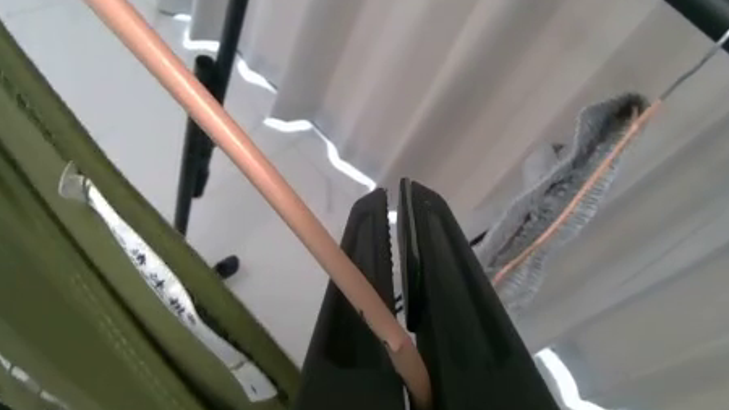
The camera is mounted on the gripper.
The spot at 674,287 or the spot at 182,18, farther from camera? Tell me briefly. The spot at 182,18 is farther.
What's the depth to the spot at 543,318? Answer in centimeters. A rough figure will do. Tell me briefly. Somewhere near 139 centimetres.
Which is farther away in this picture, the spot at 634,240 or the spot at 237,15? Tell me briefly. The farther one is the spot at 634,240.
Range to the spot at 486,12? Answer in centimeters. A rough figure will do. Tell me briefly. Somewhere near 108 centimetres.
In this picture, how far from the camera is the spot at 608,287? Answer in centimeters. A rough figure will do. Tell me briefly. Around 121 centimetres.
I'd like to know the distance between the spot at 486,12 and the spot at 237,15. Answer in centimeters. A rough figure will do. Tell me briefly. About 65 centimetres apart.
